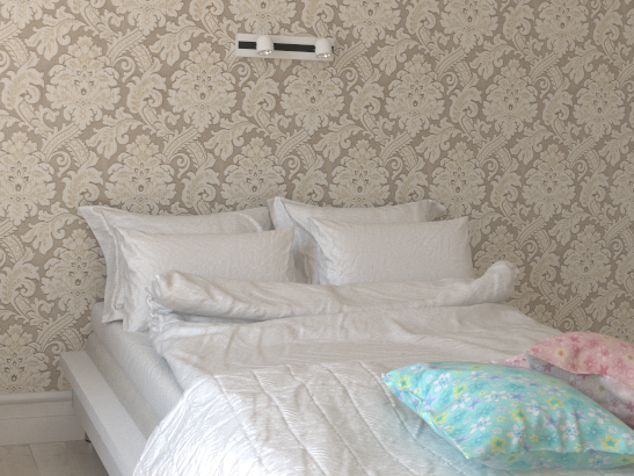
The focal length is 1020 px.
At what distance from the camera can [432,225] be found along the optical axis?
10.6 ft

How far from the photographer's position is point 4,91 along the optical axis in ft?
9.48

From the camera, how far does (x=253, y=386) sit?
6.68 feet

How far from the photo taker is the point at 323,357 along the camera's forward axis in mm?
2492

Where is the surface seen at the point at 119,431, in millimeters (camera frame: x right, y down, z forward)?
(-476, 466, 2469)

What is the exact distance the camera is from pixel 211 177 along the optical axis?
3.19m

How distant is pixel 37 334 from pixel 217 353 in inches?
33.4

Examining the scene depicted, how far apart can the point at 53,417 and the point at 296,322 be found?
939 millimetres

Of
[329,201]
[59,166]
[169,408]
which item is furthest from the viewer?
[329,201]

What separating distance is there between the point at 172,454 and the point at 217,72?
1488 millimetres

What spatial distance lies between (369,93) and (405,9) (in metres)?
0.30

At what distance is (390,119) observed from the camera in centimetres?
340

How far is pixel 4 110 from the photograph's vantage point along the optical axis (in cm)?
290

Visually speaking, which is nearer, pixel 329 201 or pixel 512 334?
pixel 512 334

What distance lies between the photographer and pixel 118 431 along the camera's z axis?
247 centimetres

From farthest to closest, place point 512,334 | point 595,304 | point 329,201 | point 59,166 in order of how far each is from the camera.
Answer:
1. point 595,304
2. point 329,201
3. point 59,166
4. point 512,334

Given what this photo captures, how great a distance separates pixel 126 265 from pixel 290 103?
2.60ft

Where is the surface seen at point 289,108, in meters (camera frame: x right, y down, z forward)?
(-0.09, -0.41, 3.25)

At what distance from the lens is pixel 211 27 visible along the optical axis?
10.2 ft

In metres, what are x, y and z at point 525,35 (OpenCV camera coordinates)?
(0.72, -0.70, 3.56)

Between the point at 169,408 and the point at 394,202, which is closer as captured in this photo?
the point at 169,408

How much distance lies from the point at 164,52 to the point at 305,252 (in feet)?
2.46

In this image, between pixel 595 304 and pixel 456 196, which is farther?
pixel 595 304
